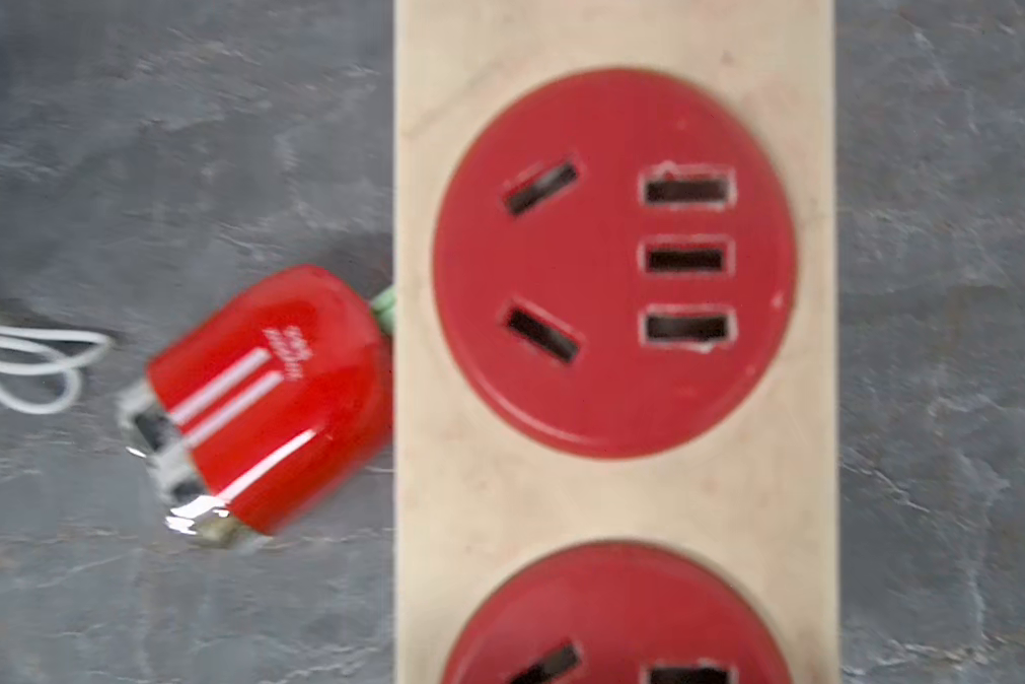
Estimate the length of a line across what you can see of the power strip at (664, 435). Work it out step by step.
Physical span ≈ 4.3 cm
Opposite edges: (395, 436), (837, 435)
Apparent span = √((837 - 395)² + (436 - 435)²) = 442 px
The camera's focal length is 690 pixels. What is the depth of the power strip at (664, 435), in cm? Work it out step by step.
Depth = focal length · physical span / apparent span = 690 · 4.3 / 442 = 6.7 cm
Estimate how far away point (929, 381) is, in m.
0.191
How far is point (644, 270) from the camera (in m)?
0.066
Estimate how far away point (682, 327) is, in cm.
6.7
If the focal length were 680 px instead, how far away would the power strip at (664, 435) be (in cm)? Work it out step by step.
Depth = focal length · physical span / apparent span = 680 · 4.3 / 442 = 6.6 cm
